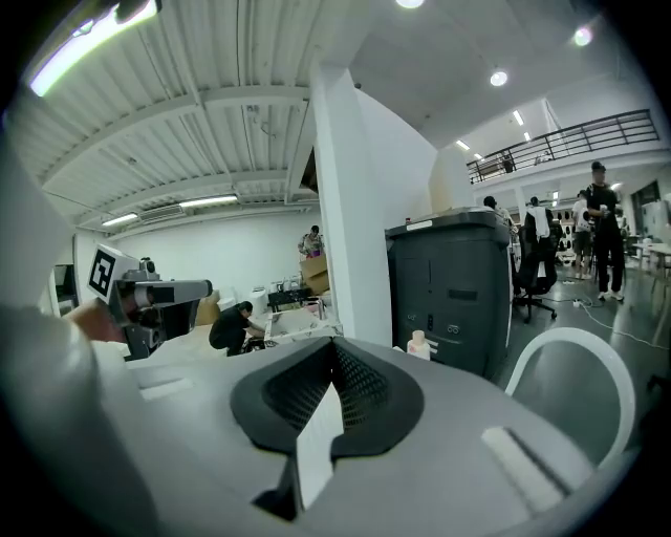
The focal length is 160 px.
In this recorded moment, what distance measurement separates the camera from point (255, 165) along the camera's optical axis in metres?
2.352

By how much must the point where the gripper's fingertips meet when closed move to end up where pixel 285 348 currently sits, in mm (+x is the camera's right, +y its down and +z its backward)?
(-23, -1, 17)

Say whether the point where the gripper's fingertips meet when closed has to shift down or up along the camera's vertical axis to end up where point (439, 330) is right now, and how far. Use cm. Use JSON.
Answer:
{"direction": "down", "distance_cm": 25.5}

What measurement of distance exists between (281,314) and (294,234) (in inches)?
132.68

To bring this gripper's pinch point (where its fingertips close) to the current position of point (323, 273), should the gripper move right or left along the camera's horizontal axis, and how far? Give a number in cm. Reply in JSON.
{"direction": "left", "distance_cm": 13.8}

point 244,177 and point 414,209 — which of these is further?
point 244,177

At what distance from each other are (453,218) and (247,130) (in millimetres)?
2429

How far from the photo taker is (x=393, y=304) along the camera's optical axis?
2.976ft

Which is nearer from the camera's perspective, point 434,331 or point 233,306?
point 434,331

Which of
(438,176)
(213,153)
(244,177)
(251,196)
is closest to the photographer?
(438,176)

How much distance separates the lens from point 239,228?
3786 millimetres

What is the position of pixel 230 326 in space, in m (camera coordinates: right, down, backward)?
(-1.372, 0.814, -1.789)

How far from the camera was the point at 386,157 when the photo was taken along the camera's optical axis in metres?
2.037

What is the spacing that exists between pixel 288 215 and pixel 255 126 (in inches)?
108.82

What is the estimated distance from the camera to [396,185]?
6.873 feet

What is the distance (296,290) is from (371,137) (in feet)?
7.956

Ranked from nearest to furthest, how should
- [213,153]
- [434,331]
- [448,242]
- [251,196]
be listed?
1. [448,242]
2. [434,331]
3. [213,153]
4. [251,196]

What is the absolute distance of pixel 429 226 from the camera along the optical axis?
574 mm

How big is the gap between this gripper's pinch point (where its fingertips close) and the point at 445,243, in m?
0.681

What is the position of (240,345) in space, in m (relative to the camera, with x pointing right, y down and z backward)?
(-1.249, 1.075, -1.797)

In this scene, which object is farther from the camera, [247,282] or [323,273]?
[247,282]

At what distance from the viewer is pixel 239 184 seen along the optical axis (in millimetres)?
2557

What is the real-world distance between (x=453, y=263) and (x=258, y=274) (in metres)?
4.271

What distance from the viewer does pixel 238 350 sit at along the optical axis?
1.781m

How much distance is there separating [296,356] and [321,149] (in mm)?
1095

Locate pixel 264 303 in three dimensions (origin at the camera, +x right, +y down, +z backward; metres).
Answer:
(-1.838, 1.022, -3.916)

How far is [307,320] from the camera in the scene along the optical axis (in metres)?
1.280
